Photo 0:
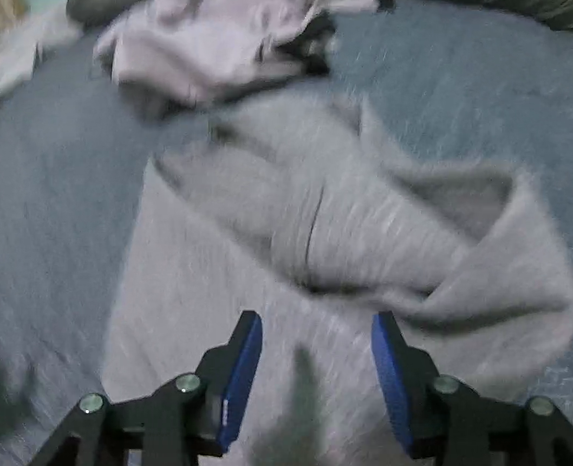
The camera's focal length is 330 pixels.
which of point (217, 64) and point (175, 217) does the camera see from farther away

Point (217, 64)

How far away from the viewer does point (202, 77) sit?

13.6 inches

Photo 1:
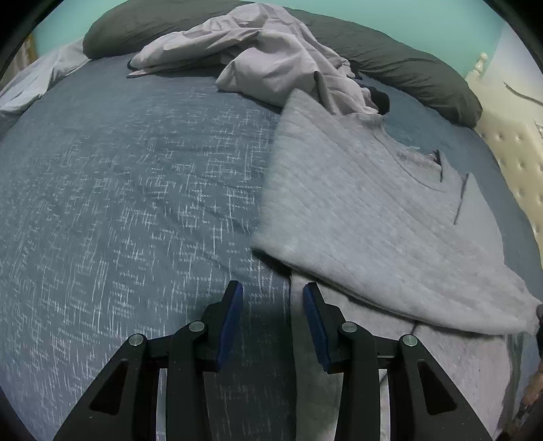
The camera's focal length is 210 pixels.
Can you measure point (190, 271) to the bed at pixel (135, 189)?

3.7 inches

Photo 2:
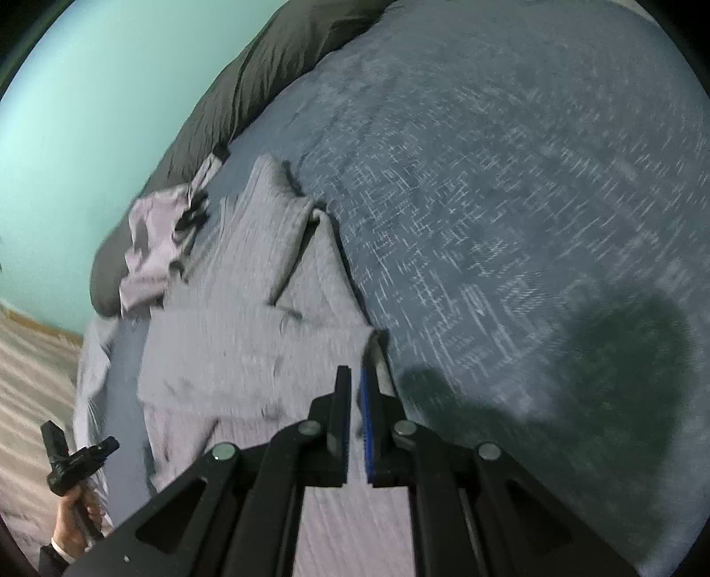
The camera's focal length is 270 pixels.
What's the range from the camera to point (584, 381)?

3.7 inches

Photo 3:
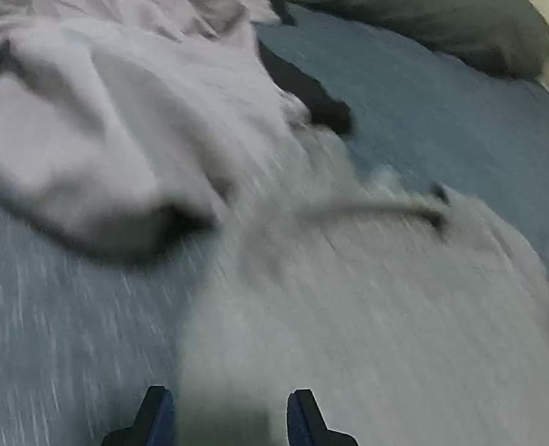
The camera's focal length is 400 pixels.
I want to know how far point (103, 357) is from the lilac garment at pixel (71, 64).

6.1 inches

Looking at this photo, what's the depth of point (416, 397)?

8.5 inches

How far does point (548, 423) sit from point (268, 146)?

12.0 inches

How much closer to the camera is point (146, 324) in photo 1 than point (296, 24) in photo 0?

14.7 inches

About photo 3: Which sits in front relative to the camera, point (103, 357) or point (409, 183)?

Point (103, 357)

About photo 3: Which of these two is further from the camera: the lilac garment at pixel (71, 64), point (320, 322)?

Point (320, 322)

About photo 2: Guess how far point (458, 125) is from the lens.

7.8 inches

